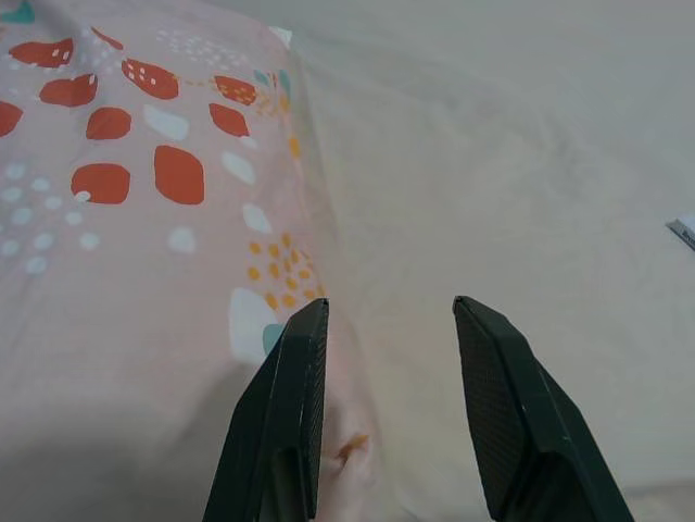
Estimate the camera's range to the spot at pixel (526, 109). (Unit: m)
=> The camera is 0.554 metres from the spot at pixel (526, 109).
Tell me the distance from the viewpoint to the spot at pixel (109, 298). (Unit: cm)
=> Its depth is about 15.2 centimetres.
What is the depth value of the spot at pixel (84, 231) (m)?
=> Depth: 0.164 metres.
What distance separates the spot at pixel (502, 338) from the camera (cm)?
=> It's roughly 8.8 centimetres from the lens.
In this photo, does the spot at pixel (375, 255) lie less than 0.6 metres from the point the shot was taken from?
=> Yes.
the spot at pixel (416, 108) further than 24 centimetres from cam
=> Yes.
